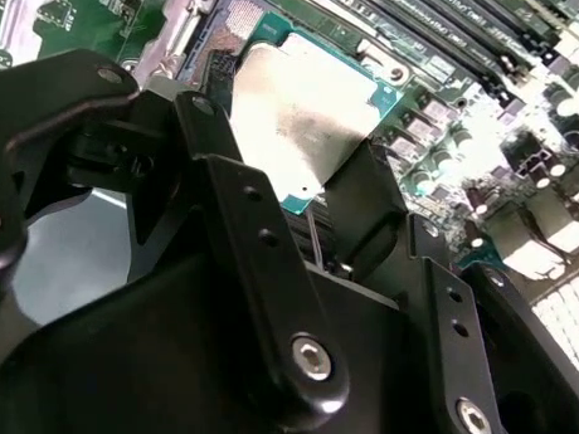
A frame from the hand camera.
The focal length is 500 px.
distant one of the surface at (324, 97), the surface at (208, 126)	surface at (324, 97)
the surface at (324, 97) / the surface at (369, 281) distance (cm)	6
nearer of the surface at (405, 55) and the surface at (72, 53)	surface at (72, 53)
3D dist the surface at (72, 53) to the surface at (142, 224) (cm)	4
